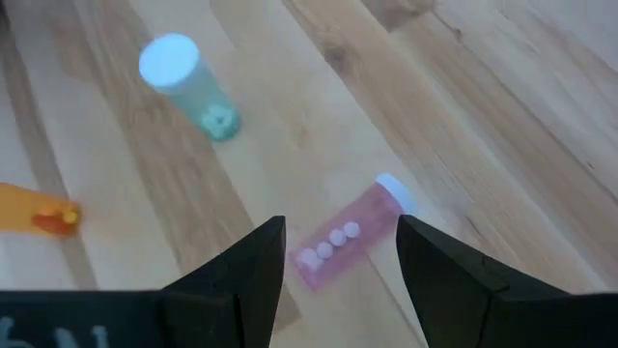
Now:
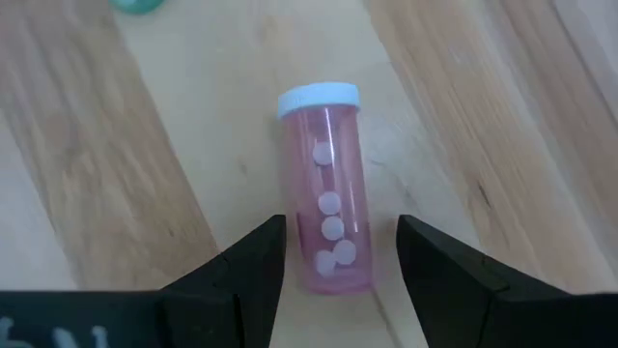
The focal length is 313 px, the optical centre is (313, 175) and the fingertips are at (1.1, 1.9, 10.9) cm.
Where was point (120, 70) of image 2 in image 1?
[215, 173]
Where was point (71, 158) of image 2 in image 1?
[191, 233]
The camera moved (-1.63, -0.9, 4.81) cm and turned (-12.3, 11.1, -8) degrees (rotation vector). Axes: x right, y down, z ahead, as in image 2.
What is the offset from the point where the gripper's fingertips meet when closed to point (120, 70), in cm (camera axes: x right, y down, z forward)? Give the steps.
In image 1: (215, 173)
Lens distortion: small, but the shift is too small to rely on once the turn is undone
Depth: about 10.2 cm
Right of the camera = (x - centre x) * depth / focal length = (120 - 313) * 10.2 / 313 = -6.3 cm
Down from the camera = (y - centre y) * depth / focal length = (70 - 175) * 10.2 / 313 = -3.4 cm
From the fingertips = (right, down, depth) - fingertips = (-6.3, -3.4, 10.2) - (1.1, 1.9, 10.9) = (-7.4, -5.3, -0.7) cm
Would closing now pinch that exact spot? no
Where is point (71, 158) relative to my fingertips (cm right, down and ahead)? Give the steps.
In image 1: (191, 233)
Lens distortion: small
Corrected for the turn = (191, 233) rotated by (12.3, -11.1, 8) degrees = (113, 144)
Disparity in x = 113 - 71 = 42 px
Pixels from centre = 113 - 313 = -200 px
Depth = (focal length * move right - pixels from centre * move ahead) / disparity = (313 * (-1.63) - (-200) * 4.81) / 42 = (-510.19 - (-962)) / 42 = 451.81 / 42 = 10.8 cm
Right of the camera: about -8.5 cm
Down from the camera: about -0.6 cm
From the fingertips = (right, down, depth) - fingertips = (-8.5, -0.6, 10.8) - (1.1, 1.9, 10.9) = (-9.6, -2.5, -0.1) cm
Would closing now pinch that exact spot? no
